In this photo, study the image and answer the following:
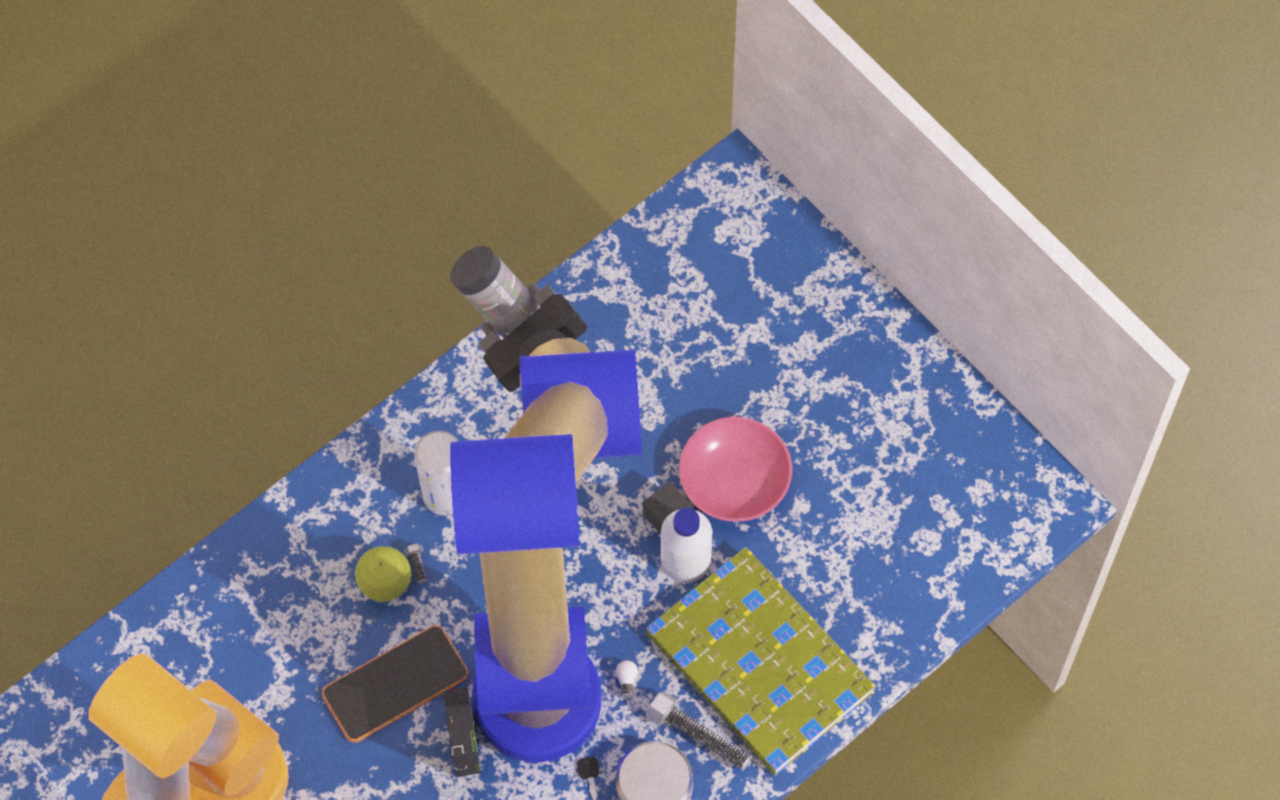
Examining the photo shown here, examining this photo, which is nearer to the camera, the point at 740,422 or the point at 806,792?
the point at 740,422

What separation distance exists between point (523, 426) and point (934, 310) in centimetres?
72.9

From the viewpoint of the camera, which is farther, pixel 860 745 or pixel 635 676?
pixel 860 745

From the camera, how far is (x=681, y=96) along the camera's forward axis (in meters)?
4.417

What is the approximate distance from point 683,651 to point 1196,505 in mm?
1090

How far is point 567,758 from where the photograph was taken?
3327mm

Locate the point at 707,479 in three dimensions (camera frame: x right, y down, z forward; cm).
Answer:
(7.8, 9.2, 345.5)

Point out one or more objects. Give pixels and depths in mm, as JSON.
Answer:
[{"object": "bowl", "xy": [735, 469], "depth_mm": 3460}, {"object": "box", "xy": [461, 732], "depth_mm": 3250}]

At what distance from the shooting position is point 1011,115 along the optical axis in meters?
4.401

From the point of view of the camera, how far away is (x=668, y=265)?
357.0cm

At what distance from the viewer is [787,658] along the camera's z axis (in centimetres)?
334.7

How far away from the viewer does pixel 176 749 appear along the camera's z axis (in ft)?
9.638

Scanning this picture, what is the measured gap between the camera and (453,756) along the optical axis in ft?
10.648

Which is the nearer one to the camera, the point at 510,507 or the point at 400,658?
the point at 510,507

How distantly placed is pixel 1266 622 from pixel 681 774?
1146 mm

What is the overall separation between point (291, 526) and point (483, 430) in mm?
249

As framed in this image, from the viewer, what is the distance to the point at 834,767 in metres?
4.007

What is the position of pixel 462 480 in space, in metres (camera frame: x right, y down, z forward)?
(-0.170, 0.077, 2.853)
